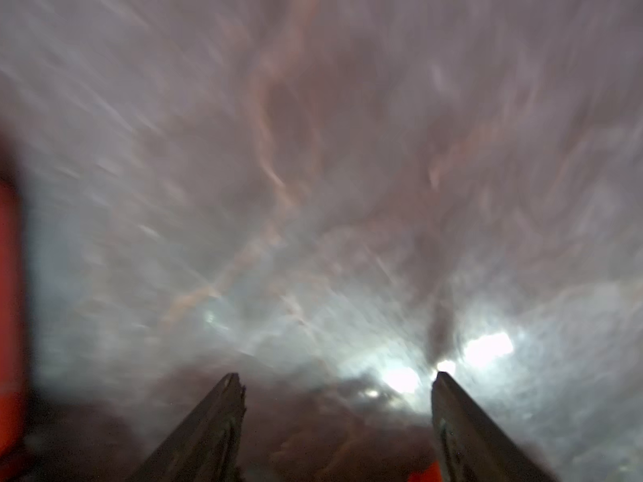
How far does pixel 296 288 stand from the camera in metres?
0.102

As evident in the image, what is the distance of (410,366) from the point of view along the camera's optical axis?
0.100m

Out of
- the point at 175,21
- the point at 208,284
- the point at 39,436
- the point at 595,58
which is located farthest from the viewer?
the point at 39,436

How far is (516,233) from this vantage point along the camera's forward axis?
3.18 inches

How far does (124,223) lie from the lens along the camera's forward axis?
111mm

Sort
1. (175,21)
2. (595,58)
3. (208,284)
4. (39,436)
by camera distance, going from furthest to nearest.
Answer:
(39,436) > (208,284) > (175,21) > (595,58)

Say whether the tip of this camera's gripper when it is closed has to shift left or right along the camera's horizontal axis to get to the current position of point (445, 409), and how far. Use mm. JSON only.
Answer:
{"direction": "right", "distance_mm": 33}

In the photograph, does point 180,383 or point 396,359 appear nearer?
point 396,359

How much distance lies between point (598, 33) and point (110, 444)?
25.1 cm

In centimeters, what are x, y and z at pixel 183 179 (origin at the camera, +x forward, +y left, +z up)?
(10.0, 5.0, 2.1)

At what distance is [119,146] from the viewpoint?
0.335ft

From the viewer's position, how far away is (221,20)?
0.083 meters

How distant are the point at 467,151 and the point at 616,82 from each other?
38mm

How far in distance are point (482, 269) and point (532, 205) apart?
0.023 m

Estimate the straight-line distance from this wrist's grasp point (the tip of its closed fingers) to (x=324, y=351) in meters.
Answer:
0.014

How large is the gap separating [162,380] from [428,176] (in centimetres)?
14.0

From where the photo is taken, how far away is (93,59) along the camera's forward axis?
0.313ft

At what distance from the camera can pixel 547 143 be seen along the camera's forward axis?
0.073m

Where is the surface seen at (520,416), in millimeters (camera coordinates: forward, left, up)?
(96, -72, -60)

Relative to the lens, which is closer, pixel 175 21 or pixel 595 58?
pixel 595 58

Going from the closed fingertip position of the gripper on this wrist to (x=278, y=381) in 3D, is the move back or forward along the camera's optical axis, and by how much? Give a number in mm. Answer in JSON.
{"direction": "forward", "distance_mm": 19}

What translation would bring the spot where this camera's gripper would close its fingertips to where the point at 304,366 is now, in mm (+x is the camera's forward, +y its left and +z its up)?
(15, 11, 2)

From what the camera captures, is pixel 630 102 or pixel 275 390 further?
pixel 275 390

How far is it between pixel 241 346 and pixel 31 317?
108 millimetres

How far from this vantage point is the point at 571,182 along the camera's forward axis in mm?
74

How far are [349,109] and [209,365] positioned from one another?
0.367 feet

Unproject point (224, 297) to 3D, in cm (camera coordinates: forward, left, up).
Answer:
(11.0, 3.8, -2.1)
